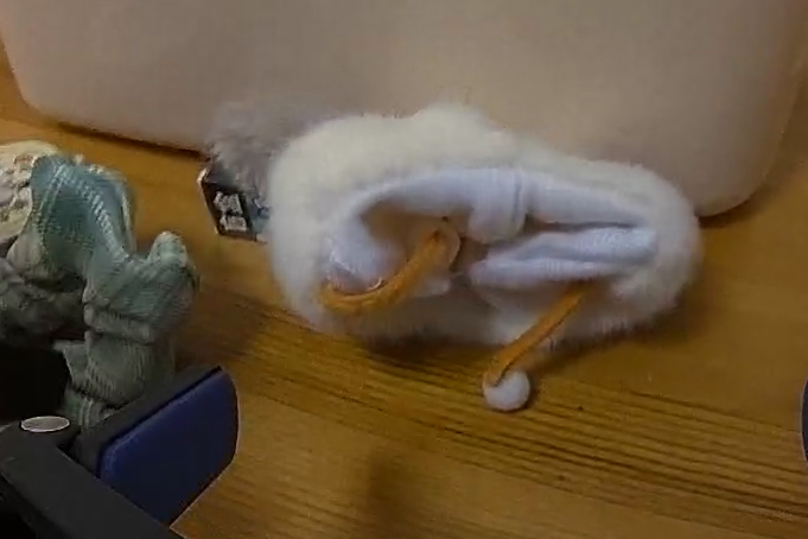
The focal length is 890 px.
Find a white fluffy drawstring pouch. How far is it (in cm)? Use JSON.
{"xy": [437, 220], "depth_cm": 18.8}
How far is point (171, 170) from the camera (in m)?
0.283
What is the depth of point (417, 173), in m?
0.183
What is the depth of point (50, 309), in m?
0.203
